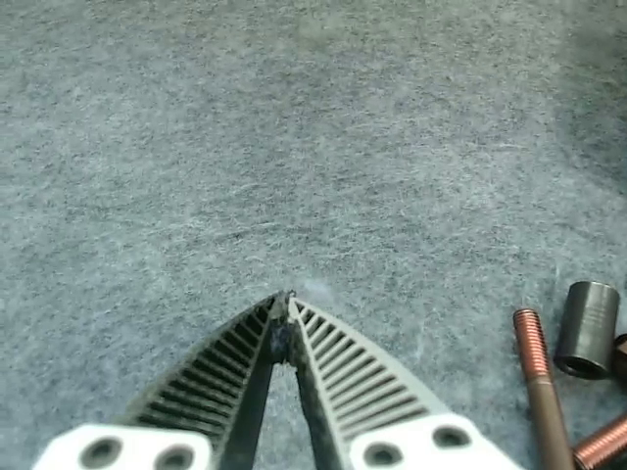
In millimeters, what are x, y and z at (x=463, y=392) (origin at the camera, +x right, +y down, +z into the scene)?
(56, 59, 167)

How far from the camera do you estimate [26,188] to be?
0.227 metres

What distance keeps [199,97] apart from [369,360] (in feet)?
0.683

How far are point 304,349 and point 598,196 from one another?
179 mm

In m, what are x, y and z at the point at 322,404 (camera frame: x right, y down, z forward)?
(0.002, 0.034, 0.088)

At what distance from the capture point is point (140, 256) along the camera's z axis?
0.667 ft

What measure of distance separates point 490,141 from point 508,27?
10.2cm

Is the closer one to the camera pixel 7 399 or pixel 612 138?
pixel 7 399

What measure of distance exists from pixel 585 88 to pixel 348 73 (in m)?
0.135

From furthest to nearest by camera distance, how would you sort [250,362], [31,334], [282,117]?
[282,117]
[31,334]
[250,362]

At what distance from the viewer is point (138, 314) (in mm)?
188

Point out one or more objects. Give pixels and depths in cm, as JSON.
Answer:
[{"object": "stray sleeve", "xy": [587, 327], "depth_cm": 16.4}, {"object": "stray bolt", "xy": [537, 382], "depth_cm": 16.1}]

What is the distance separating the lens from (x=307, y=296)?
0.189 m

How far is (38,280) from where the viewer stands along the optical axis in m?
0.199

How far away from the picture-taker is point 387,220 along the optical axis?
0.208 metres

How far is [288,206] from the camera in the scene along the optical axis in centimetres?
21.5

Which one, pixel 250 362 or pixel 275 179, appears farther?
pixel 275 179

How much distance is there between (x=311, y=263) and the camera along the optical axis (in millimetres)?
198
